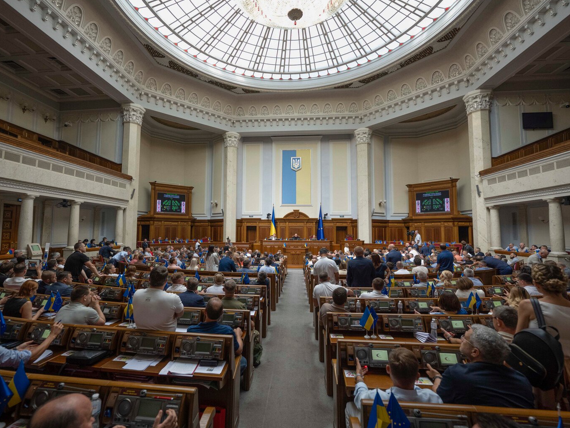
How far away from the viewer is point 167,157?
20631 millimetres

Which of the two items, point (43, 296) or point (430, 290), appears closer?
point (43, 296)

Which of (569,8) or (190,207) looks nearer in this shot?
(569,8)

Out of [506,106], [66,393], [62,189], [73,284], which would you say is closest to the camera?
[66,393]

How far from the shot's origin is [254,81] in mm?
17697

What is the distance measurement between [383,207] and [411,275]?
43.0 feet

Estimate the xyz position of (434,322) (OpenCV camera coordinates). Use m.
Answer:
(1.55, 1.13, 3.23)

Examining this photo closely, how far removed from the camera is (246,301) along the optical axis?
187 inches

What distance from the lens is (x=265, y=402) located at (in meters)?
3.41

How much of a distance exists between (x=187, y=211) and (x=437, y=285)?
16752 mm

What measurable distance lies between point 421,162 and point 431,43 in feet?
27.4

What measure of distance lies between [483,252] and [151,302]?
1318 cm

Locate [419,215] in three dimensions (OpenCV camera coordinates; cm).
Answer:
(805, 11, 1844)

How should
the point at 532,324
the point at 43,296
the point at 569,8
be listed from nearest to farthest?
the point at 532,324 → the point at 43,296 → the point at 569,8

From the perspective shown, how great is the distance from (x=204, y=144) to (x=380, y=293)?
62.9ft

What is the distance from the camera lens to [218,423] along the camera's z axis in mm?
2581

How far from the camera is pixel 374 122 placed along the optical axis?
59.6 feet

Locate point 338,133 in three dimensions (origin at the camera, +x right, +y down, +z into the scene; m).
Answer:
(3.43, -5.27, 19.81)

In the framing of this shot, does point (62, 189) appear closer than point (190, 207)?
Yes

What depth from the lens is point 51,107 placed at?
48.0 feet

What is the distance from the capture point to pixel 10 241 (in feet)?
38.0

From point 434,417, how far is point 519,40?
13.9 metres

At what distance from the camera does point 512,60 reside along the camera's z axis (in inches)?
447
